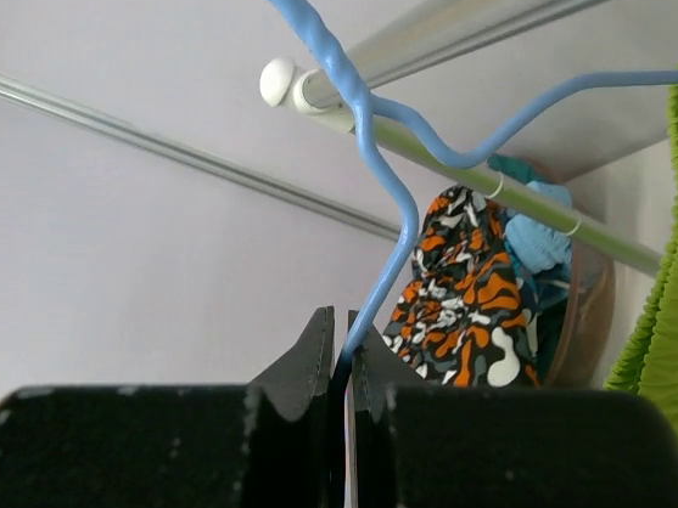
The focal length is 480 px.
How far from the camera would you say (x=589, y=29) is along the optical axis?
48.5 centimetres

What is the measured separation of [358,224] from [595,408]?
3.294 ft

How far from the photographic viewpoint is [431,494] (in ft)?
0.11

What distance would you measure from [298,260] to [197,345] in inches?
10.33

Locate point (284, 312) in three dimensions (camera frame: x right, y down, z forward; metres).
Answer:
(-0.114, 0.117, 0.937)

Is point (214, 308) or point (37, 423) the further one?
point (214, 308)

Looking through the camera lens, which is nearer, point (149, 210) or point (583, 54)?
point (583, 54)

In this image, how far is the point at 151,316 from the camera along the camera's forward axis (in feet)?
2.70

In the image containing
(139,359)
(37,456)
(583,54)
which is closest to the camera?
(37,456)

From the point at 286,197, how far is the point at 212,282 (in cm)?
23.3

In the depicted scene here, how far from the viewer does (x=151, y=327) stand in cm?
82.1

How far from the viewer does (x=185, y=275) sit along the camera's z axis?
2.826ft

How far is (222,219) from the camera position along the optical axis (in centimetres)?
90.8

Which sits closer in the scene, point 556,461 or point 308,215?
point 556,461

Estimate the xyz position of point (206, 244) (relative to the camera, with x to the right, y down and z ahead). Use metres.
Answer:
(-0.256, -0.019, 0.887)

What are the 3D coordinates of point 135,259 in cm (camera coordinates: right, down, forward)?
(-36.5, 0.9, 82.5)

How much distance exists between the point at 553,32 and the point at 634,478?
1.870 feet

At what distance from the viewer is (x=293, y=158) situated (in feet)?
2.82

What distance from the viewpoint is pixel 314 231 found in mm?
999

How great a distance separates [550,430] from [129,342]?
86.5 cm

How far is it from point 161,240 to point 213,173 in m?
0.16

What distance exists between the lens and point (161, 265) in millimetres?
844

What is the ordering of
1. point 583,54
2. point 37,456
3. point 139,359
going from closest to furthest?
point 37,456
point 583,54
point 139,359
